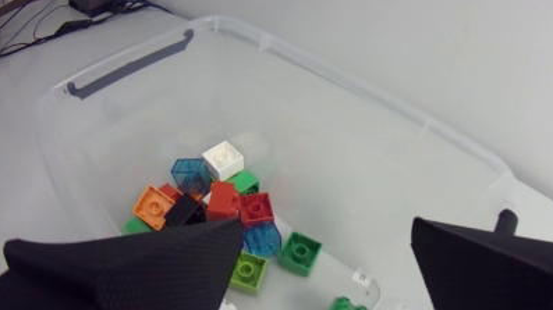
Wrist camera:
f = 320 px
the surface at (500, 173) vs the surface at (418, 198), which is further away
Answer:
surface at (418, 198)
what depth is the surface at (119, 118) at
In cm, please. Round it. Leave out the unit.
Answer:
25
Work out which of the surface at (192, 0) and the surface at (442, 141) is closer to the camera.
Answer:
surface at (442, 141)
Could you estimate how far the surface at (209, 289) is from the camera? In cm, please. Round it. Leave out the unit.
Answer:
8
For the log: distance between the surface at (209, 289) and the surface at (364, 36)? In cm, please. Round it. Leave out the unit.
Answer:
44
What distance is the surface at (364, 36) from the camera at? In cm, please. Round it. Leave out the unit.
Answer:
44
